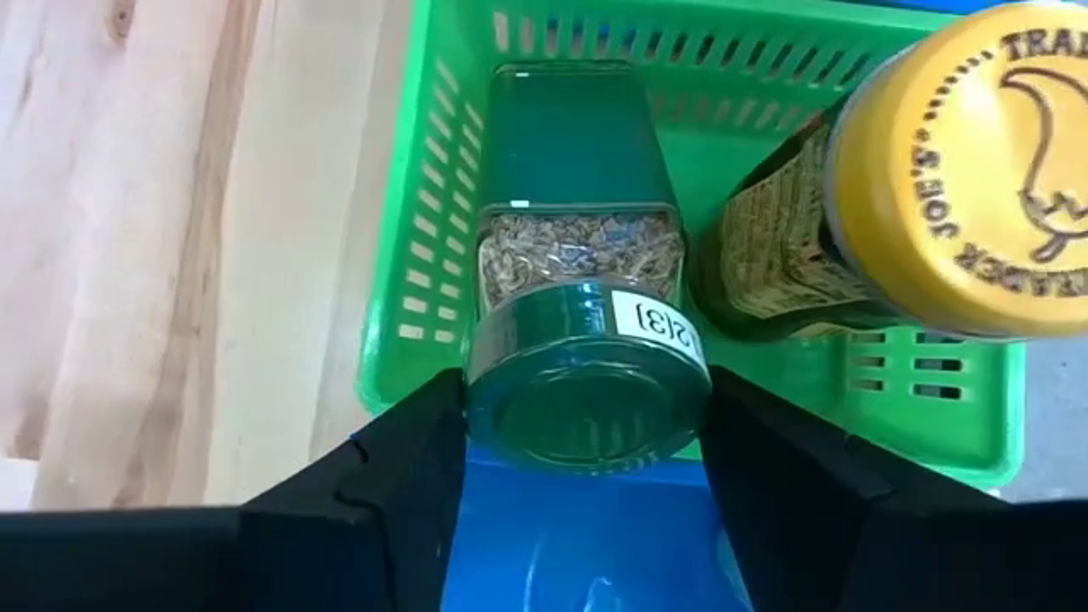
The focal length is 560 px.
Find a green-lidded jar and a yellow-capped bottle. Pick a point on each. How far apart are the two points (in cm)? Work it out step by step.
Green-lidded jar: pixel (578, 291), depth ≈ 9.2 cm
Yellow-capped bottle: pixel (952, 170), depth ≈ 7.8 cm
Difference across the image ≈ 5.5 cm
Depth difference = 9.2 − 7.8 = 1.4 cm
Distance = √(difference across the image² + depth difference²) = √(5.5² + 1.4²) = 5.7 cm
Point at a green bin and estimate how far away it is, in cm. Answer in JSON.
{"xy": [432, 221], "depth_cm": 15.0}
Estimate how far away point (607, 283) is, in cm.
9.3
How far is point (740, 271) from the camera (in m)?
0.141
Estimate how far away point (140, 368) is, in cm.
18.5
